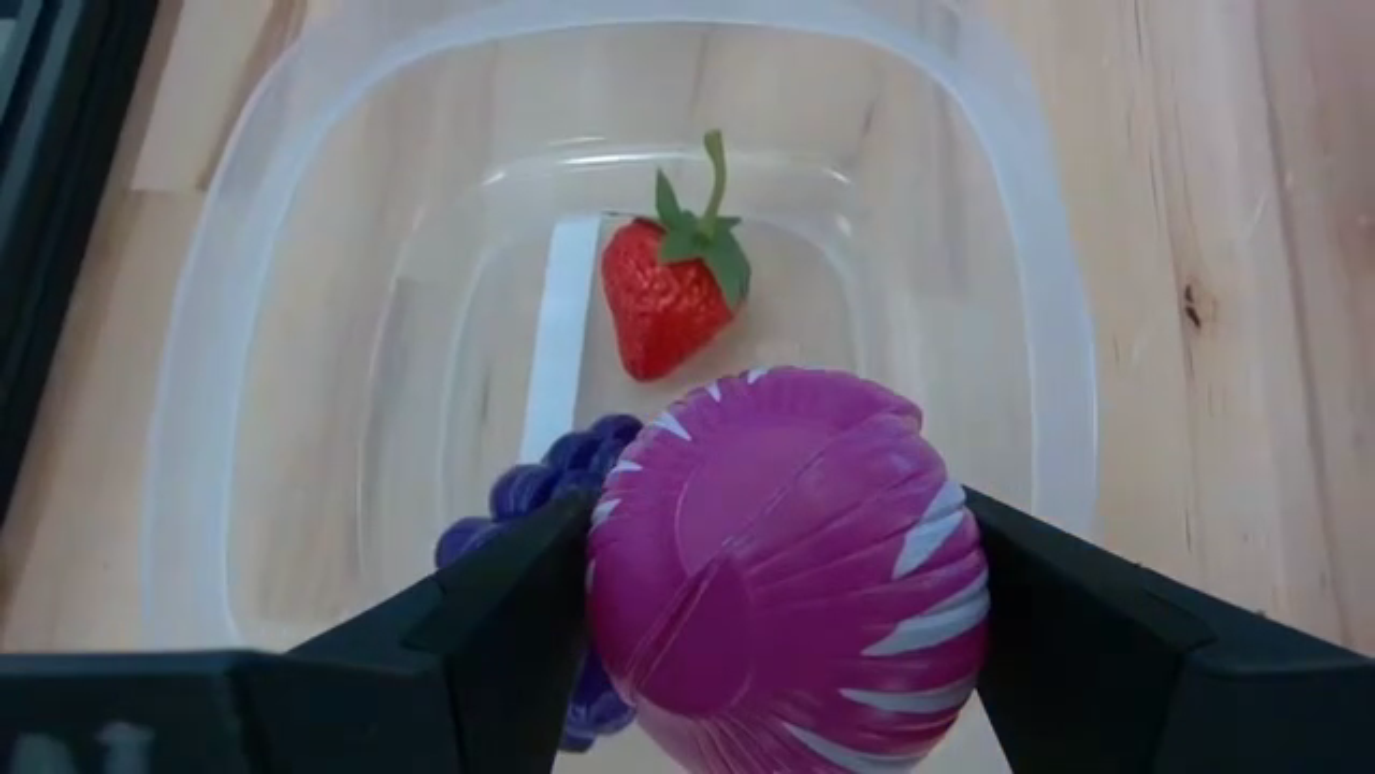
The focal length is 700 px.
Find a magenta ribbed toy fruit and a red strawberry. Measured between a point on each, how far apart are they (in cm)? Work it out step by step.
Magenta ribbed toy fruit: at (789, 570), depth ≈ 7.5 cm
Red strawberry: at (675, 267), depth ≈ 14.1 cm
Offset across the image ≈ 4.7 cm
Depth offset = 14.1 − 7.5 = 6.6 cm
Distance = √(offset across the image² + depth offset²) = √(4.7² + 6.6²) = 8.1 cm
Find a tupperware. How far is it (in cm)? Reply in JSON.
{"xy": [460, 127], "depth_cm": 19.5}
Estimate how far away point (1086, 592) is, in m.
0.068
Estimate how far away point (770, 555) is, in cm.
7.5
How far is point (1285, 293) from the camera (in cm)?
16.6
